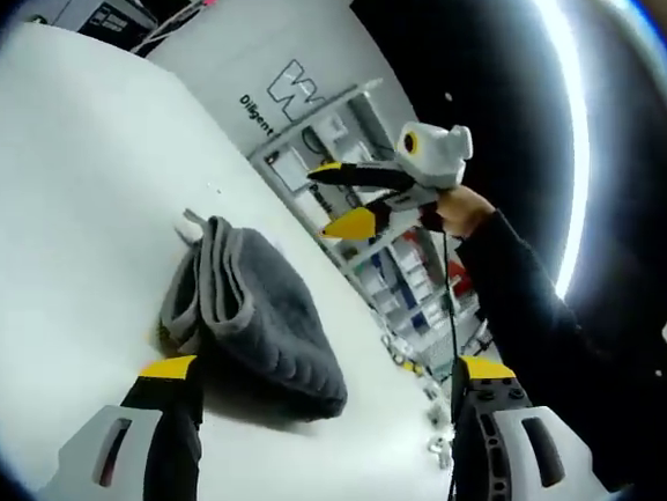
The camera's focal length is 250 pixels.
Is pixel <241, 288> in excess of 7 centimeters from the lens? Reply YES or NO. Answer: YES
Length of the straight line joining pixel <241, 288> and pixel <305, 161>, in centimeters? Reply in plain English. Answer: Pixel <305, 161> lies at a distance from pixel <241, 288> of about 270.7 centimeters.
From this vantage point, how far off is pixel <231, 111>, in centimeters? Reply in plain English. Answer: From the lens, pixel <231, 111> is about 210.1 centimeters away.
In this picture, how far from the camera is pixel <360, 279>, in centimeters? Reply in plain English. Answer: Pixel <360, 279> appears at a camera distance of 328.1 centimeters.
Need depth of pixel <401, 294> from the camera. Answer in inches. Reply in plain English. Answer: Pixel <401, 294> appears at a camera distance of 163.7 inches.
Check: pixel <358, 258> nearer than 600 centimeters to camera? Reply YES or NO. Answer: YES
